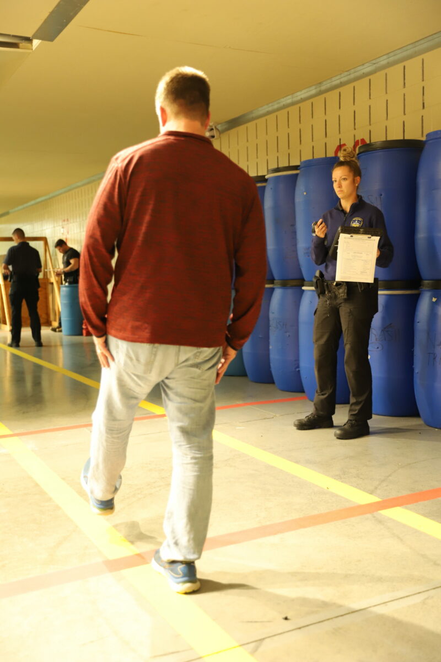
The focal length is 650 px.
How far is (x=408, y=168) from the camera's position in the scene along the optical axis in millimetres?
4398

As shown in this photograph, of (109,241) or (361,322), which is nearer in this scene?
(109,241)

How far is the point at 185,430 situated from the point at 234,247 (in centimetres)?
58

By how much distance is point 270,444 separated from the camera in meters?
3.88

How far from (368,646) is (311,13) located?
13.3ft

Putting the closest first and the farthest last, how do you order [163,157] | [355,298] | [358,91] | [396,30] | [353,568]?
[163,157] → [353,568] → [355,298] → [396,30] → [358,91]

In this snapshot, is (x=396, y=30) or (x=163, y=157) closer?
(x=163, y=157)

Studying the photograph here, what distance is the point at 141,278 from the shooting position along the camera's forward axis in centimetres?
187

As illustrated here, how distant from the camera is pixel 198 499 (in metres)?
2.02

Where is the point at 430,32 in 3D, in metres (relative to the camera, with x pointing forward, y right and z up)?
(4.83, 1.56, 2.21)

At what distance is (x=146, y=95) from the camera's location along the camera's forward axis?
666cm

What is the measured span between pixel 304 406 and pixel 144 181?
135 inches

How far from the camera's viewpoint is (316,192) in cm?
493

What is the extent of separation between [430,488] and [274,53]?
3758mm

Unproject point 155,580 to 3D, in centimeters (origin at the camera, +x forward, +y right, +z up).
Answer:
(219, -22, -83)

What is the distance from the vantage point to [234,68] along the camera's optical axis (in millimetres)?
5715

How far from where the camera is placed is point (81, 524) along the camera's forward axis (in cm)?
269

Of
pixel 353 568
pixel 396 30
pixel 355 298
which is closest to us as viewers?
pixel 353 568

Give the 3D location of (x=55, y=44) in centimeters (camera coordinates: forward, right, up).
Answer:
(510, -129, 224)

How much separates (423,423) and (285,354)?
1.45 m

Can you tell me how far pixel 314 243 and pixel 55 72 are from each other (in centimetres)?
323

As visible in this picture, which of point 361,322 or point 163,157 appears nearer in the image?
point 163,157

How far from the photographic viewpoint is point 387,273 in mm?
4500
